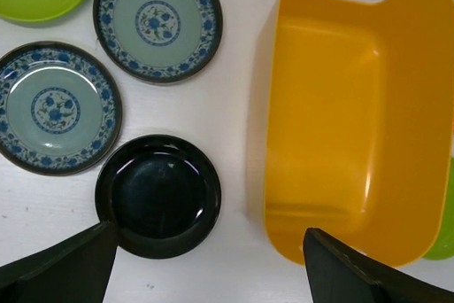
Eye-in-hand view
Which side should the patterned plate at (51,104) be moved toward, right or left in this photo, to come in line with the gripper?
(A) right (B) left
A
For the patterned plate at (51,104) to reach the location of the black plate at (157,185), what distances along the camera's left/right, up/down and forward/back are needed?
(A) 5 inches left / 4 inches up / 1 inch forward (B) 5 inches left / 4 inches down / 1 inch forward (C) 5 inches right / 4 inches down / 1 inch forward (D) 5 inches right / 4 inches up / 1 inch forward
C
